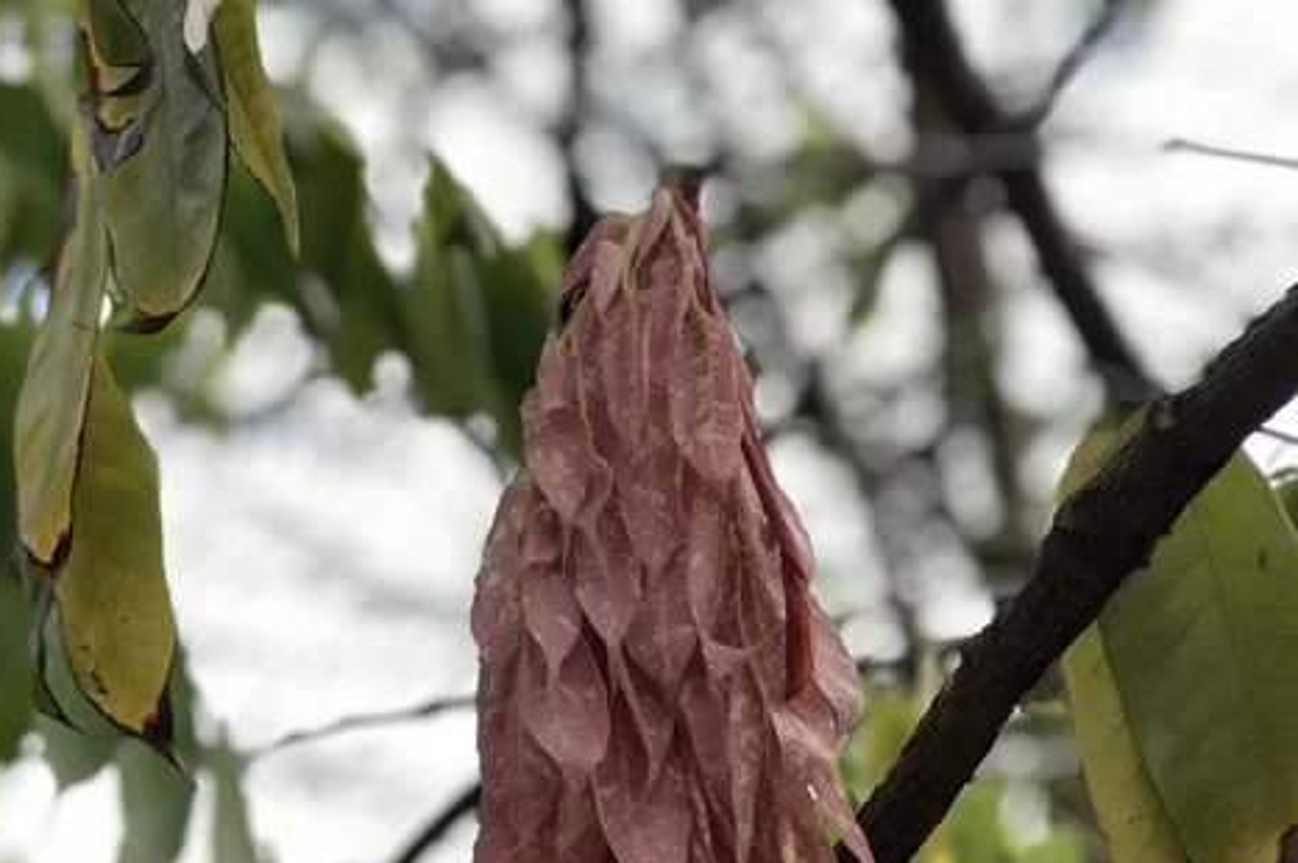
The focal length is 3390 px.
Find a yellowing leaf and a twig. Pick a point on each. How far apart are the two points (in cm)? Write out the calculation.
Yellowing leaf: at (62, 368), depth ~ 74.7 cm
Twig: at (360, 725), depth ~ 131.5 cm
Offset in the image plane ~ 10.7 cm
Depth offset = 131.5 - 74.7 = 56.8 cm
Total distance = sqrt(offset in the image plane**2 + depth offset**2) = sqrt(10.7**2 + 56.8**2) = 57.8 cm
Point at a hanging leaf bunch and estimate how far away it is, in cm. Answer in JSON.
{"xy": [658, 727], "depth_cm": 75.3}
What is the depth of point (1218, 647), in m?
0.85
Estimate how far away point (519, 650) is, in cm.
76.7
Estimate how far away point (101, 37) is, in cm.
73.6
